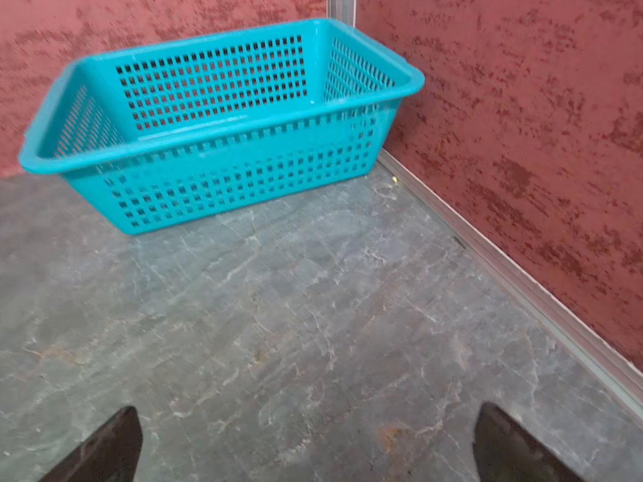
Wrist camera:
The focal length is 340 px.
Query: In this photo, does the surface at (532, 103) lie less than 60 cm from the point the shot was taken from? (yes/no)
Result: yes
Query: Please tell me the depth of the surface at (219, 399) as seen from the camera.
Result: 22.8 cm
Query: Tell me the distance from the viewpoint to the surface at (629, 302).
Result: 28.1 cm
Query: What is the distance between the camera and the surface at (249, 225)?
Result: 34.2 cm
